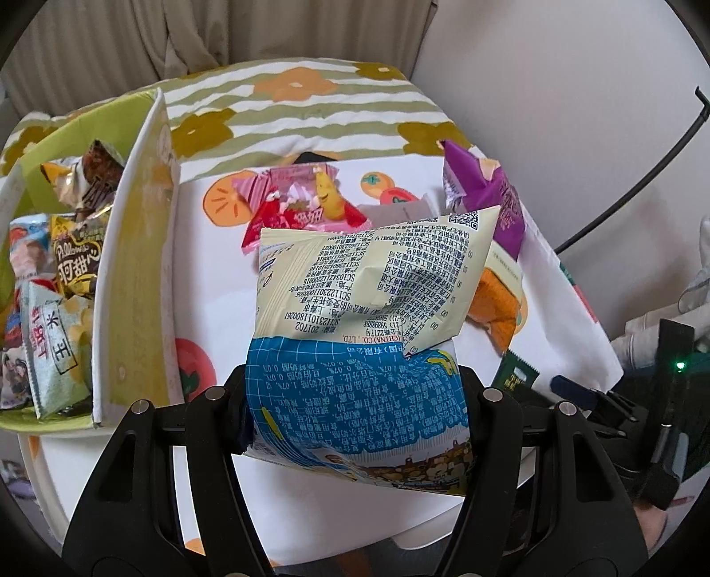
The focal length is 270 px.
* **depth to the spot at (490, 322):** 25.6 cm
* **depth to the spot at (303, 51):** 94.5 cm
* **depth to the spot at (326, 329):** 8.2 cm
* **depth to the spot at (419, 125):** 78.1 cm
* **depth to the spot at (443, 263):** 8.3 cm
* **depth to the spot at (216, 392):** 7.7 cm
